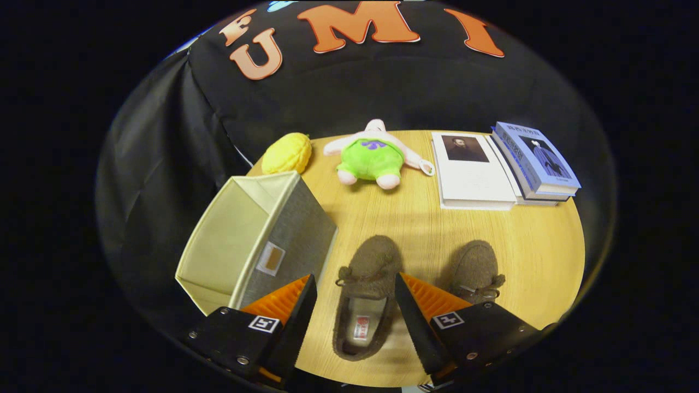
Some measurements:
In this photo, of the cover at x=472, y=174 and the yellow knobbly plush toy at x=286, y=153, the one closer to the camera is the cover.
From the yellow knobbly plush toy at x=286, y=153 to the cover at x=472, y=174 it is 46.3 centimeters.
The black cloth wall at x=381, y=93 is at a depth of 50.2 centimeters.
